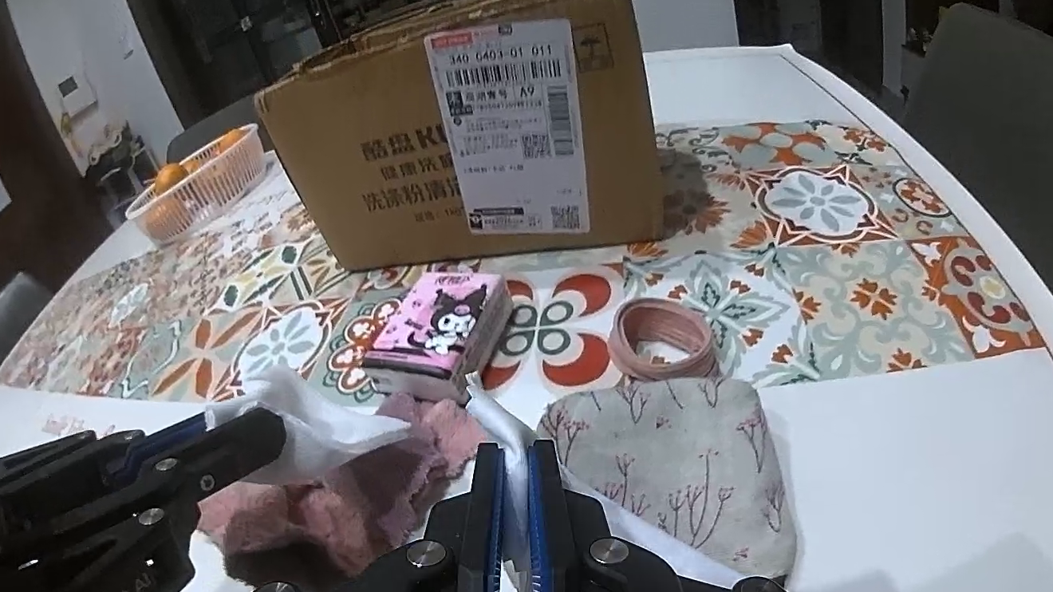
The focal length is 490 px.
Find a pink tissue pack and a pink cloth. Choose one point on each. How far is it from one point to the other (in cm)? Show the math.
Pink tissue pack: pixel (445, 329), depth ≈ 22.8 cm
Pink cloth: pixel (369, 502), depth ≈ 18.2 cm
Difference in the image plane ≈ 7.4 cm
Depth difference = 22.8 - 18.2 = 4.6 cm
Distance = √(difference in the image plane² + depth difference²) = √(7.4² + 4.6²) = 8.7 cm
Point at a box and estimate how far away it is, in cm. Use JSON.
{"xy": [506, 102], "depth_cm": 23.1}
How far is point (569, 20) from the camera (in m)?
0.193
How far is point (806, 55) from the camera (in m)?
2.503
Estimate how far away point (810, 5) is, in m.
2.312
